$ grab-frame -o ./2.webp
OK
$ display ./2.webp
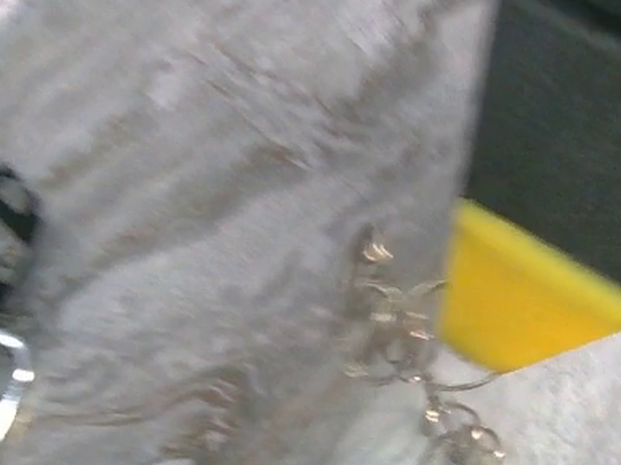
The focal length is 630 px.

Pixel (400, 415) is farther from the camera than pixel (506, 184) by 17 cm.
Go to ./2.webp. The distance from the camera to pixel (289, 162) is 38 cm.
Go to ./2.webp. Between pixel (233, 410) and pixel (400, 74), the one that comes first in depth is pixel (233, 410).
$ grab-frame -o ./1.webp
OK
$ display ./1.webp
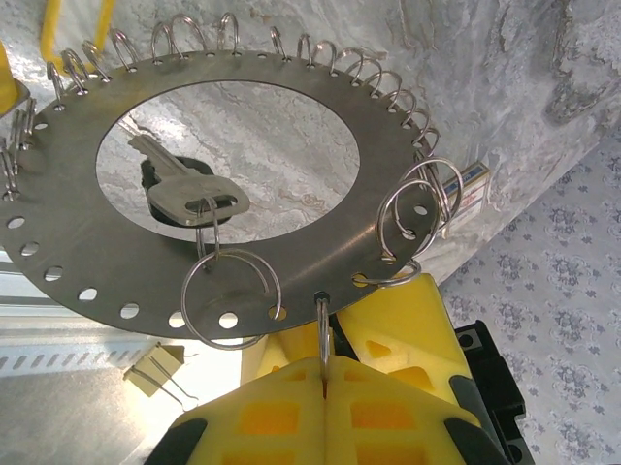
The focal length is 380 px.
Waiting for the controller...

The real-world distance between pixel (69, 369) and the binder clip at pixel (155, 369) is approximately 7 cm.
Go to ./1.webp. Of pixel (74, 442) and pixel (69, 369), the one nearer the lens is pixel (69, 369).
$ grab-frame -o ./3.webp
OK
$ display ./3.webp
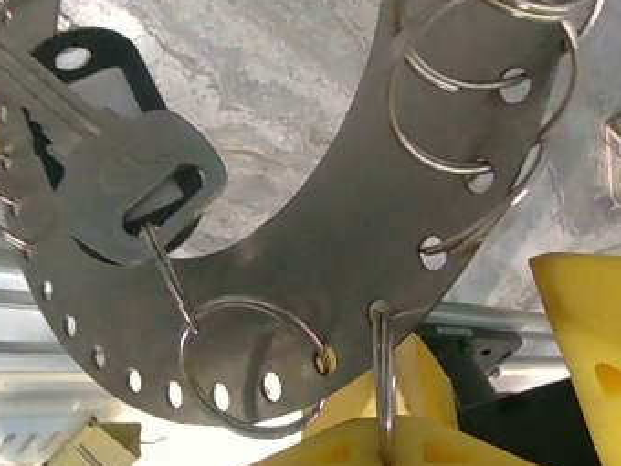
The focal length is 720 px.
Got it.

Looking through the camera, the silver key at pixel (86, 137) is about 11 cm away.
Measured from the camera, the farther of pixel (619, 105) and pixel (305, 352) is pixel (619, 105).
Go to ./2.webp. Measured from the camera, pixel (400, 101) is 39 cm away.
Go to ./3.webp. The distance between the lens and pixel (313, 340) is 12 cm.
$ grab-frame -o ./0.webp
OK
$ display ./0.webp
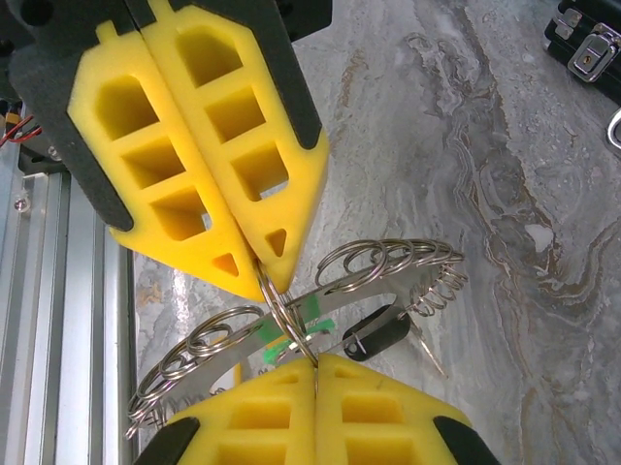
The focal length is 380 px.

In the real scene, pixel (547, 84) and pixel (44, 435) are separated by 46 cm, point to point.
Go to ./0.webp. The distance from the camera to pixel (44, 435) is 23 cm.
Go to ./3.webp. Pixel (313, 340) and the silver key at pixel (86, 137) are 5 cm apart.
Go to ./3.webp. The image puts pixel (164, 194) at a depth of 11 cm.
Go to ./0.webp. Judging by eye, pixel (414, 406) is 7 cm from the camera.
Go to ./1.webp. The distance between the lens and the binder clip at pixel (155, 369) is 35 cm.
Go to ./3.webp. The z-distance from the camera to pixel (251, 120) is 27 cm.
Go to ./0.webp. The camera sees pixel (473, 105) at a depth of 32 cm.
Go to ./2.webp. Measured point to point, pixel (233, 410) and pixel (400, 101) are 21 cm apart.
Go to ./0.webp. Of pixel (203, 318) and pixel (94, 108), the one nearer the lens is pixel (94, 108).
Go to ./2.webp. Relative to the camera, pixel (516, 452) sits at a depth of 24 cm.
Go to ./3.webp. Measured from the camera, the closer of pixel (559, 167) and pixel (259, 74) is pixel (259, 74).
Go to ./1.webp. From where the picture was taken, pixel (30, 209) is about 12 cm away.
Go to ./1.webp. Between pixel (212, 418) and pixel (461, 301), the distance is 70 cm.
